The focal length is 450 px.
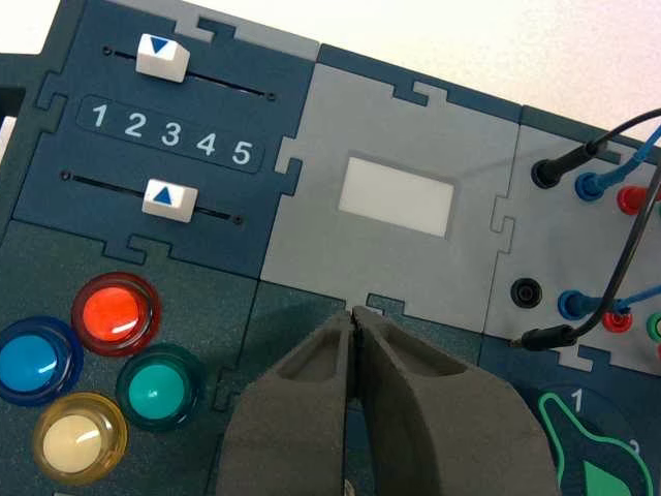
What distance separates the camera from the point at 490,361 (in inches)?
7.41

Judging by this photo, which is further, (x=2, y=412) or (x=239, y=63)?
(x=239, y=63)

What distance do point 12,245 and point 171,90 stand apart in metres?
0.085

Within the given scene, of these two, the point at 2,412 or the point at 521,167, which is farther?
the point at 521,167

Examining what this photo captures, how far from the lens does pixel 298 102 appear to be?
190mm

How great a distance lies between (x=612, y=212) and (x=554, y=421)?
0.332ft

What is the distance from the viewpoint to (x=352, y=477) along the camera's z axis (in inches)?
7.08

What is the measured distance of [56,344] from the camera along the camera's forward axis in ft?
0.511

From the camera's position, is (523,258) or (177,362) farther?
(523,258)

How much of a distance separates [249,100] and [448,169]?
3.56 inches

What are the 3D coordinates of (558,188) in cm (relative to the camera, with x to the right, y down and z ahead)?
(10.3, -2.7, 20.4)

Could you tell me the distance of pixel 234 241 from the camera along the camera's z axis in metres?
0.178

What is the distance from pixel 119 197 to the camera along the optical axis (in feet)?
0.567

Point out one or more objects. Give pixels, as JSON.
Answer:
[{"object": "blank pale display window", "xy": [396, 197]}]

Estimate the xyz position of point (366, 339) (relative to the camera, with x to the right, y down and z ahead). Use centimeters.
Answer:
(0.9, 2.4, 11.7)

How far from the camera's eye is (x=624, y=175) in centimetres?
19.4

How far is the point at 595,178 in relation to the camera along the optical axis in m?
0.202

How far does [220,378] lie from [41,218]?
0.299 ft
